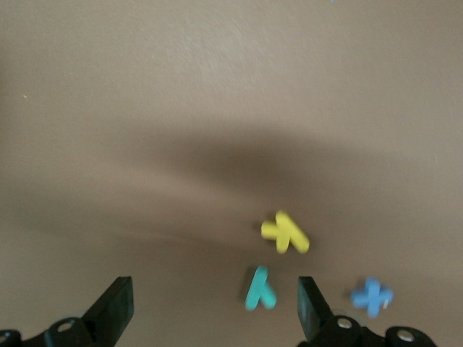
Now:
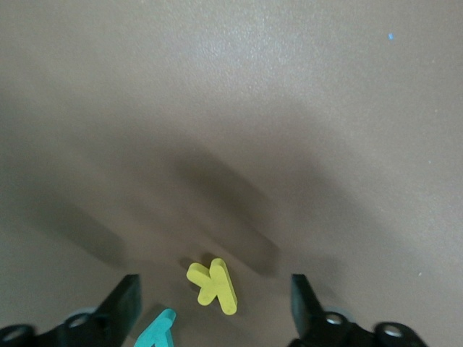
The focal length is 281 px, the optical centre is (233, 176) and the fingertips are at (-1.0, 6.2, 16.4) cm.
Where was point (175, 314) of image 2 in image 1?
[266, 268]
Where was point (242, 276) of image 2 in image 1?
[302, 216]
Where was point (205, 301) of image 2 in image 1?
[283, 247]
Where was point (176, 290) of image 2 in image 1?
[259, 249]
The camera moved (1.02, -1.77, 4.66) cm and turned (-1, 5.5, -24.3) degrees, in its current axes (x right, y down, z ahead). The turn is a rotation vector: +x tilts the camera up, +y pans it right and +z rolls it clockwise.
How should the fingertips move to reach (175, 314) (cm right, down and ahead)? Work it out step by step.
Same point in image 1: (266, 268)
Lens distortion: small
Without the rotation = (266, 268) rotated by (1, -5.5, 24.3) degrees = (200, 263)
Parallax in y = 263 - 314 = -51 px
Pixels from centre = 263 - 176 = 87 px
Depth = (focal length * move down - pixels from centre * move ahead) / parallax = (281 * (-1.77) - 87 * 4.66) / (-51) = (-497.37 - 405.42) / (-51) = -902.79 / (-51) = 17.7 cm
Right of the camera = (x - centre x) * depth / focal length = (175 - 233) * 17.7 / 281 = -3.7 cm
Down from the camera = (y - centre y) * depth / focal length = (314 - 176) * 17.7 / 281 = 8.7 cm
Offset = (right, down, depth) - fingertips = (-3.7, 8.7, 17.7) - (-1.0, 6.2, 16.4) = (-2.7, 2.5, 1.3) cm
Would the fingertips close on that exact spot? no
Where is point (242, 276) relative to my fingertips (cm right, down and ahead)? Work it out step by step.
Same point in image 1: (302, 216)
Lens distortion: small
Without the rotation = (302, 216) rotated by (1, -5.5, 24.3) degrees = (254, 229)
Parallax in y = 229 - 276 = -47 px
Pixels from centre = 229 - 176 = 53 px
Depth = (focal length * move down - pixels from centre * move ahead) / parallax = (281 * (-1.77) - 53 * 4.66) / (-47) = (-497.37 - 246.98) / (-47) = -744.35 / (-47) = 15.8 cm
Right of the camera = (x - centre x) * depth / focal length = (242 - 233) * 15.8 / 281 = 0.5 cm
Down from the camera = (y - centre y) * depth / focal length = (276 - 176) * 15.8 / 281 = 5.6 cm
Offset = (right, down, depth) - fingertips = (0.5, 5.6, 15.8) - (-1.0, 6.2, 16.4) = (1.5, -0.6, -0.6) cm
Would the fingertips close on that exact spot? yes
